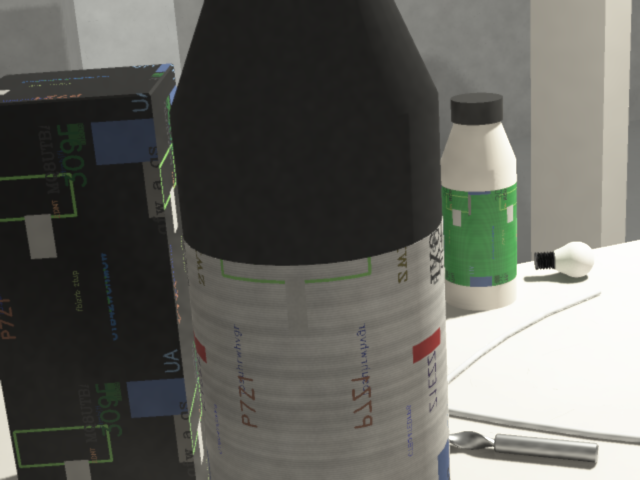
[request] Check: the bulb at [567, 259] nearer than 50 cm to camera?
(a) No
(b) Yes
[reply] (a) No
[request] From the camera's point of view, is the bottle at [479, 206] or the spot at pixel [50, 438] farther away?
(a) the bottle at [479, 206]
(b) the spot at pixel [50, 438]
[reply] (a) the bottle at [479, 206]
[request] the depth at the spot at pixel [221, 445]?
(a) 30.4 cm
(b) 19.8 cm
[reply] (a) 30.4 cm
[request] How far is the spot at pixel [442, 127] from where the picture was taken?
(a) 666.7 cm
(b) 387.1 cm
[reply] (b) 387.1 cm
